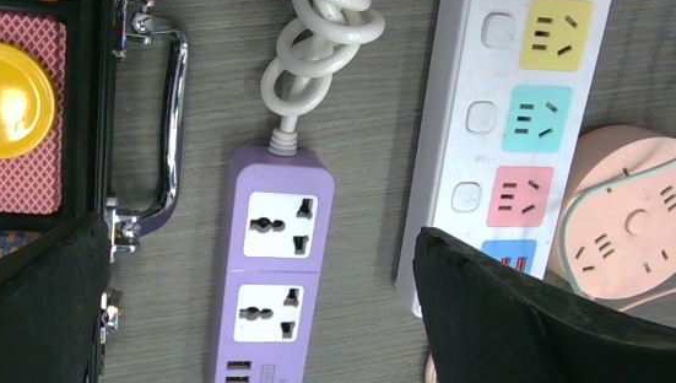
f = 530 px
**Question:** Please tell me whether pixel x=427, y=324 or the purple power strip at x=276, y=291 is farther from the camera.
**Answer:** purple power strip at x=276, y=291

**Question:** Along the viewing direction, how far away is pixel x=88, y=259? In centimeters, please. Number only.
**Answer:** 12.3

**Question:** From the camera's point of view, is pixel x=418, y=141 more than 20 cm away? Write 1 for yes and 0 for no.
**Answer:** 1

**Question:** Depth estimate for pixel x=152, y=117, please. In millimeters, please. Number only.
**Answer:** 253

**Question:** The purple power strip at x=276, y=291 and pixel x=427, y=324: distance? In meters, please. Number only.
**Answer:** 0.146

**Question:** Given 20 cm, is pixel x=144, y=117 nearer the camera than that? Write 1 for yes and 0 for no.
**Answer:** 0

